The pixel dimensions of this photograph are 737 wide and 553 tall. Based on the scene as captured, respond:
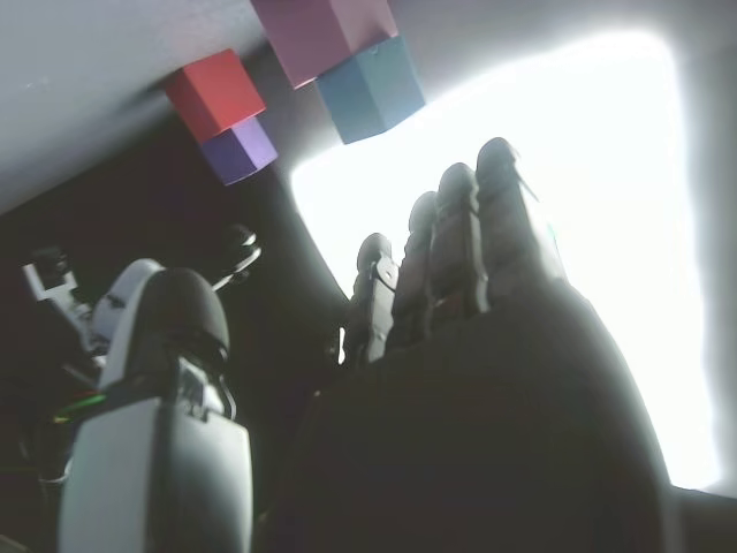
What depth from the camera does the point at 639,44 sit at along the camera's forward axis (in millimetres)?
286

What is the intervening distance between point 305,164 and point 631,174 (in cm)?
45.6

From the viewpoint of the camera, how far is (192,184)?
728mm

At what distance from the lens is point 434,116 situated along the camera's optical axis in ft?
1.395

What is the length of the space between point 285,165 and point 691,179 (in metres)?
0.555

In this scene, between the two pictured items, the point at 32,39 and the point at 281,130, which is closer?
the point at 32,39

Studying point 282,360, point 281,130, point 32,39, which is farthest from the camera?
point 282,360

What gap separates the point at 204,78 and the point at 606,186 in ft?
1.333

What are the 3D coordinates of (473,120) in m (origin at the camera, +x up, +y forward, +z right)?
(0.185, 0.403, 0.085)

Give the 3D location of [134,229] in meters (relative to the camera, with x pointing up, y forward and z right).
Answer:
(0.123, 0.720, -0.496)

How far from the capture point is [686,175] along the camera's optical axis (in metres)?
0.335

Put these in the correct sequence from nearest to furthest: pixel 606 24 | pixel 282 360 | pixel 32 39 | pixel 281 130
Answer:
pixel 32 39 → pixel 606 24 → pixel 281 130 → pixel 282 360

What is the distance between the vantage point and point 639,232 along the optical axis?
394 millimetres

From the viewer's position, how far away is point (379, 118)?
0.258 m

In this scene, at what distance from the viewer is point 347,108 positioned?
268mm

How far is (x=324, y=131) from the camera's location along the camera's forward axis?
53.6cm

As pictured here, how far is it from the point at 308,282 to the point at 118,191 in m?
0.390

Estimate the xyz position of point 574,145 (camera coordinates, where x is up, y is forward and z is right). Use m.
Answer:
(0.145, 0.369, 0.175)

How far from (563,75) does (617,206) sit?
0.144m

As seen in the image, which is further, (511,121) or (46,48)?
(511,121)

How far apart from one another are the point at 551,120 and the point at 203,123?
0.343 meters

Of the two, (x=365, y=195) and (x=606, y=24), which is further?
(x=365, y=195)

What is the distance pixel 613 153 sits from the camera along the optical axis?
0.356 m
